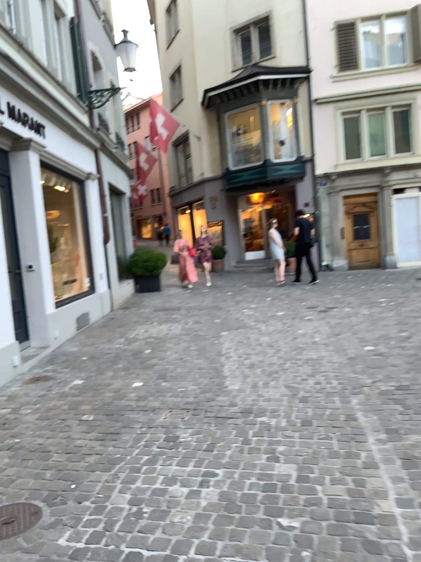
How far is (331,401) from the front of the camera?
358 centimetres

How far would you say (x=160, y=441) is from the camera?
3082 millimetres

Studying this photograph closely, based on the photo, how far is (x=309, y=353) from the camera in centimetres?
494

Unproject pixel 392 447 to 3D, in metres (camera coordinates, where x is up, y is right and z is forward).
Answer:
(-1.03, 1.09, 2.82)

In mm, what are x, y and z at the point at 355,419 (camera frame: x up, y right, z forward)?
(-994, 1003, 3244)

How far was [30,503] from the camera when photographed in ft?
8.09

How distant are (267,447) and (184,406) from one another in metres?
0.96

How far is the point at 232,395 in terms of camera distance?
3.86m

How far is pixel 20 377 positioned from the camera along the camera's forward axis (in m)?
4.74

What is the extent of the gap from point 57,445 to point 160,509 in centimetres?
110

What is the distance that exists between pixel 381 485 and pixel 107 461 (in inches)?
61.7

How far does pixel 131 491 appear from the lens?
8.22ft

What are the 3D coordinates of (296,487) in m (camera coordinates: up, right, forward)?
(-1.10, 0.45, 2.44)

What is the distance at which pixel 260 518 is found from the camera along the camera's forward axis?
220 centimetres

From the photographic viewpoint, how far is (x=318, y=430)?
10.2ft
